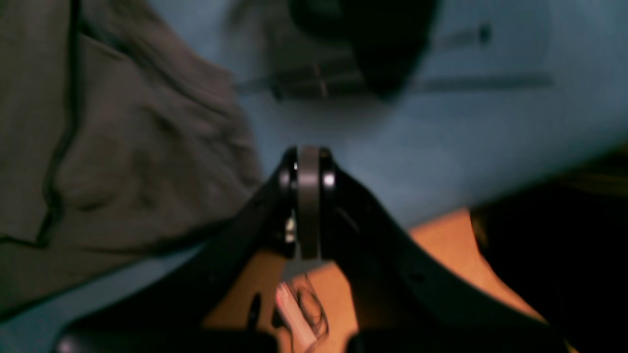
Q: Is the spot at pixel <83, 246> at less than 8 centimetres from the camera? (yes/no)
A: no
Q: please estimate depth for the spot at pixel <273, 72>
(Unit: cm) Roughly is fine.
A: 16
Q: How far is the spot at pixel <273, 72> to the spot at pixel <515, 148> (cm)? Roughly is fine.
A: 15
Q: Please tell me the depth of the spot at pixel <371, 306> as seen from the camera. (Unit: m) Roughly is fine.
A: 0.07
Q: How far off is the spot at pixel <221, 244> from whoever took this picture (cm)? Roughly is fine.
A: 7
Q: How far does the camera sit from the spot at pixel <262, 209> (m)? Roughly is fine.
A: 0.08
